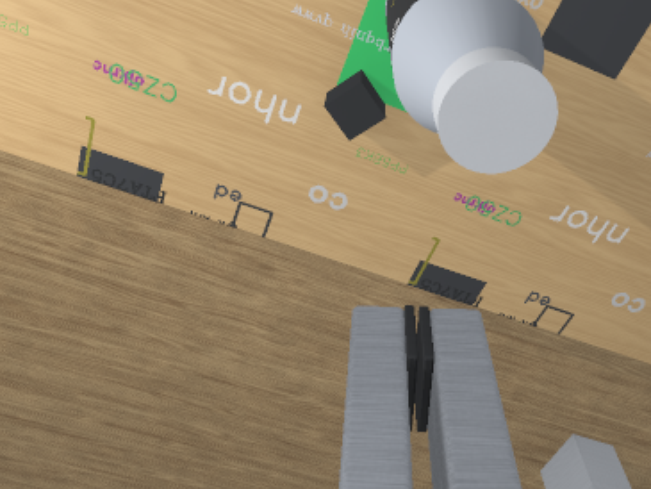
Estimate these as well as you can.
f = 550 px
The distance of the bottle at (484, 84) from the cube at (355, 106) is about 14.8 centimeters.
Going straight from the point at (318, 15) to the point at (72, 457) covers 176.8 centimeters.
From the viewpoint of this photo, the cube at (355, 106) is 27.3 centimeters away.
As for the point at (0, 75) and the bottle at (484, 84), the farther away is the point at (0, 75).
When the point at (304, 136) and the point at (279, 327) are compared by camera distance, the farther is the point at (279, 327).
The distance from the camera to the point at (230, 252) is 126.8 centimeters.
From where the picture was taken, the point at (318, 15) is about 27.2 centimeters away.
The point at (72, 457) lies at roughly 170.8 centimeters from the camera.
